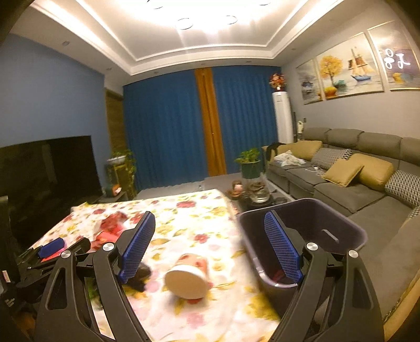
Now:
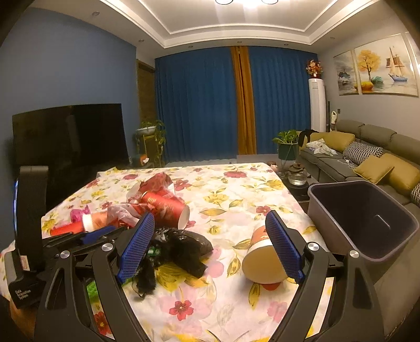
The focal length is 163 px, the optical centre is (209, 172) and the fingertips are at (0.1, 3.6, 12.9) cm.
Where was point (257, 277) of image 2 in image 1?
[182, 294]
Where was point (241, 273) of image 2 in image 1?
[171, 290]
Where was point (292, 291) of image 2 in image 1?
[210, 306]
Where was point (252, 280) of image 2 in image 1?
[178, 296]
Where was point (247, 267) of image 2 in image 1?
[171, 286]
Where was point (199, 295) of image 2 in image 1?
[141, 304]
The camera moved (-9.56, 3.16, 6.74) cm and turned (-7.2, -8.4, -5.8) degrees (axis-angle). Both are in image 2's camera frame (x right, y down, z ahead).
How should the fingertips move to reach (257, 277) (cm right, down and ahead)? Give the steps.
In image 1: (182, 294)
Lens distortion: too large to triangulate
Estimated depth ≈ 16.5 cm
Right of the camera ≈ 6.0 cm
Down from the camera ≈ 13.2 cm
From the fingertips = (right, down, depth) - fingertips = (6.0, 13.2, 16.5) - (0.1, 3.6, 12.9) = (5.9, 9.6, 3.6) cm
Between the fingers? no
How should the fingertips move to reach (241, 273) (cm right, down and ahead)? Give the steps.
In image 1: (171, 290)
Lens distortion: too large to triangulate
Estimated depth ≈ 19.2 cm
Right of the camera ≈ 4.4 cm
Down from the camera ≈ 14.2 cm
From the fingertips = (right, down, depth) - fingertips = (4.4, 14.2, 19.2) - (0.1, 3.6, 12.9) = (4.3, 10.6, 6.3) cm
Between the fingers? no
